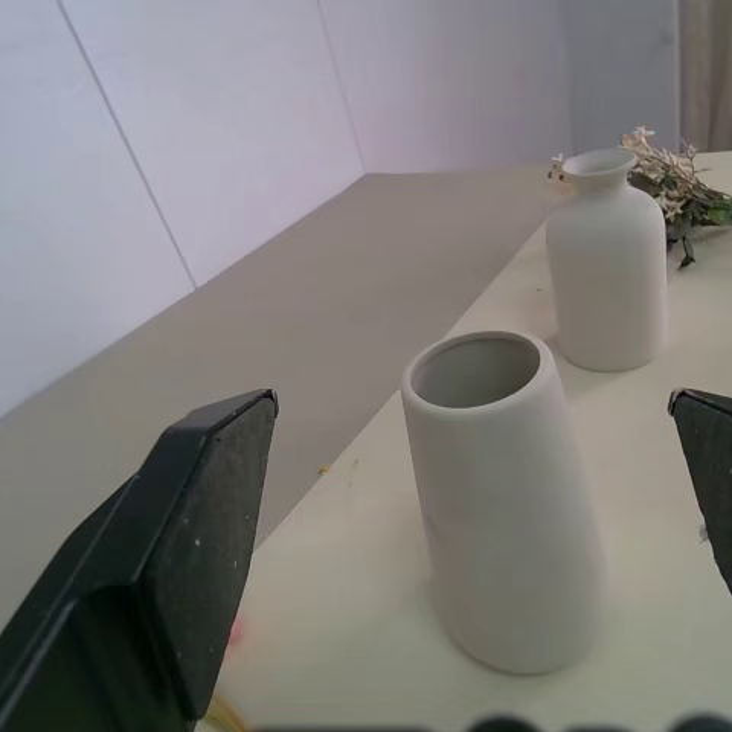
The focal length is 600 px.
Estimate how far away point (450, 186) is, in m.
0.883
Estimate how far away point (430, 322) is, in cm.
55.0
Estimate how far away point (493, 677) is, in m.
0.264
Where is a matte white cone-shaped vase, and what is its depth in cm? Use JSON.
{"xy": [511, 529], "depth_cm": 22.9}
